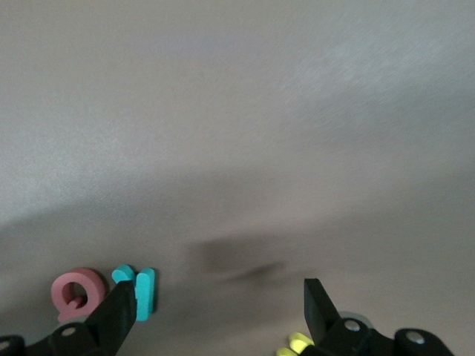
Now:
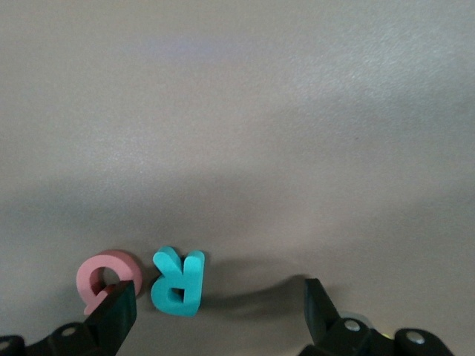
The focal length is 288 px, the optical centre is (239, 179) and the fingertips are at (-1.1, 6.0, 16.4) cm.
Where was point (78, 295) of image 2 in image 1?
[52, 304]
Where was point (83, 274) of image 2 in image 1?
[56, 287]
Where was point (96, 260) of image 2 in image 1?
[67, 276]
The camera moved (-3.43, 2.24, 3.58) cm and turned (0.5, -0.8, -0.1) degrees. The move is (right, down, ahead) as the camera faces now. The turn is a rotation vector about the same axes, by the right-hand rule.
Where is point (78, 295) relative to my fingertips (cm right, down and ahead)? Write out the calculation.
Match in image 1: (52, 304)
Lens distortion: small
Without the rotation = (52, 304) rotated by (-0.5, 0.8, 0.1) degrees = (57, 306)
Parallax in x = 57 - 78 = -21 px
Pixels from centre = 57 - 239 = -182 px
Depth = (focal length * move right - pixels from centre * move ahead) / parallax = (288 * (-3.43) - (-182) * 3.58) / (-21) = (-987.84 - (-651.56)) / (-21) = -336.28 / (-21) = 16.0 cm
Right of the camera: about -9.0 cm
Down from the camera: about 6.6 cm
Offset = (right, down, depth) - fingertips = (-9.0, 6.6, 16.0) - (-1.1, 6.0, 16.4) = (-7.9, 0.6, -0.4) cm
Between the fingers? no
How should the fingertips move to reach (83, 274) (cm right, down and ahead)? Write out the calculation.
Match in image 1: (56, 287)
Lens distortion: small
Without the rotation = (56, 287) rotated by (-0.5, 0.8, 0.1) degrees = (61, 289)
Parallax in x = 61 - 83 = -22 px
Pixels from centre = 61 - 239 = -178 px
Depth = (focal length * move right - pixels from centre * move ahead) / parallax = (288 * (-3.43) - (-178) * 3.58) / (-22) = (-987.84 - (-637.24)) / (-22) = -350.6 / (-22) = 15.9 cm
Right of the camera = (x - centre x) * depth / focal length = (83 - 239) * 15.9 / 288 = -8.6 cm
Down from the camera = (y - centre y) * depth / focal length = (274 - 179) * 15.9 / 288 = 5.2 cm
Offset = (right, down, depth) - fingertips = (-8.6, 5.2, 15.9) - (-1.1, 6.0, 16.4) = (-7.5, -0.8, -0.5) cm
Between the fingers? no
